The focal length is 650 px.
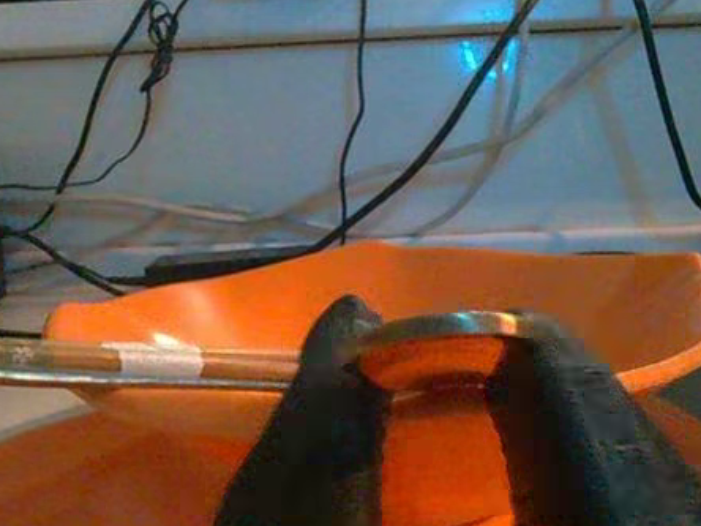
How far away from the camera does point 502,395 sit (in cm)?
8.2

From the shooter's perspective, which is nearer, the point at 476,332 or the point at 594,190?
the point at 476,332

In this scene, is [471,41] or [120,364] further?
[471,41]

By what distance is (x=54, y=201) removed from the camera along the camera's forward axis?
54.5 centimetres

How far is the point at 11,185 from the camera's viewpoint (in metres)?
0.544

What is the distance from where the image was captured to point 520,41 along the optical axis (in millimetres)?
477

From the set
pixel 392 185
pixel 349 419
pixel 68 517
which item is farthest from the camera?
pixel 392 185

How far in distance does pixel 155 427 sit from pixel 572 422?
95 millimetres

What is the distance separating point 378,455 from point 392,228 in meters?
0.469

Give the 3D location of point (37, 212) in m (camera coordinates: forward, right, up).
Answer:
(0.549, -0.264, 0.042)

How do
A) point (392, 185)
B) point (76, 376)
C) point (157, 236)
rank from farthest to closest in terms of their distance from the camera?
point (157, 236)
point (392, 185)
point (76, 376)

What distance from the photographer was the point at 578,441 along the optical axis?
0.062 m

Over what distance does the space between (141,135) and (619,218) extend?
39.7 cm

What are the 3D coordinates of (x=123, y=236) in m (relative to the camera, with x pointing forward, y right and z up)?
(0.549, -0.192, 0.022)

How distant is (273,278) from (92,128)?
13.05 inches

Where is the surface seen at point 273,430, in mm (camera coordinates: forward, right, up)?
(69, -8, -18)

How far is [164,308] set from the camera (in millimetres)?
238

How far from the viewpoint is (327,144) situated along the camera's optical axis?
1.679 ft

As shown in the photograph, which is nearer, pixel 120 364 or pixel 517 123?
pixel 120 364

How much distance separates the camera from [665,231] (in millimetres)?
500

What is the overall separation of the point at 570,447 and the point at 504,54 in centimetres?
46.5

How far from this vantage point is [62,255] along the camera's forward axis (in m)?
0.510

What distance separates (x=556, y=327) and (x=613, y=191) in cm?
47.2
